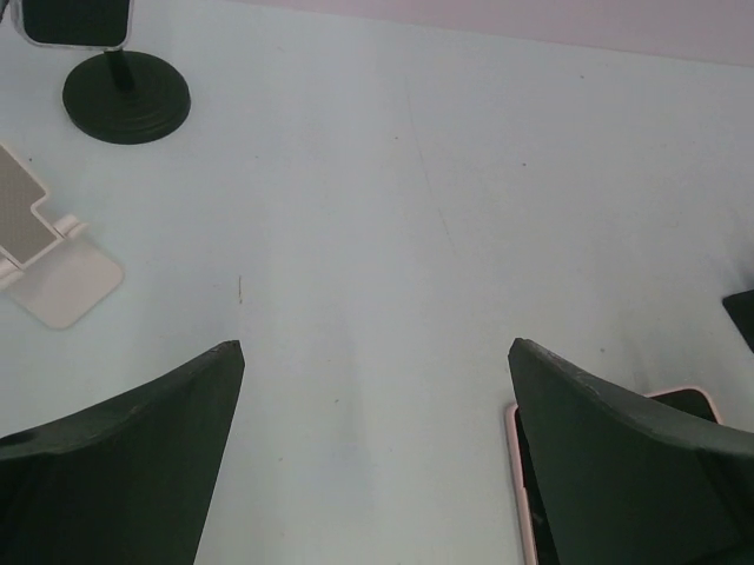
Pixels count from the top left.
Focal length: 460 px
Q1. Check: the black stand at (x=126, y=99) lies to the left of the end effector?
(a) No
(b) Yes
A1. b

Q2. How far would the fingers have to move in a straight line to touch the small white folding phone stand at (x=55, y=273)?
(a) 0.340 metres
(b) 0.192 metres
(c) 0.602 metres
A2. a

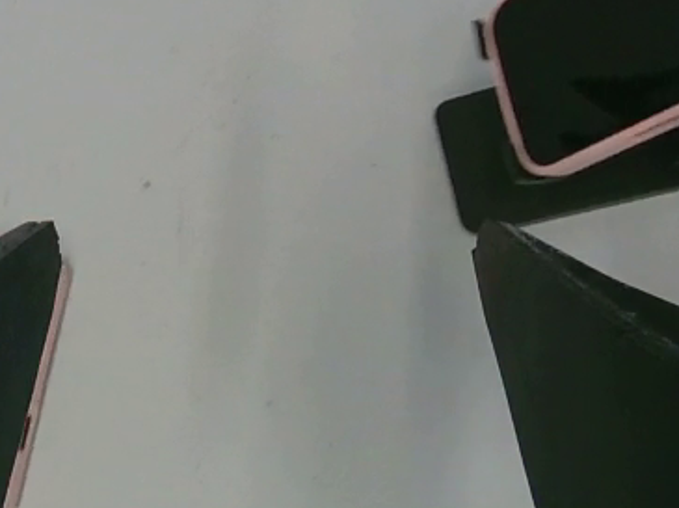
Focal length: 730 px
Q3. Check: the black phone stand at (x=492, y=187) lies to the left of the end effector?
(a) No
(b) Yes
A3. a

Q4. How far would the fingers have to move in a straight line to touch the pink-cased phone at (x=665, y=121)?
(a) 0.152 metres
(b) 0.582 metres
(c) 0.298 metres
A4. a

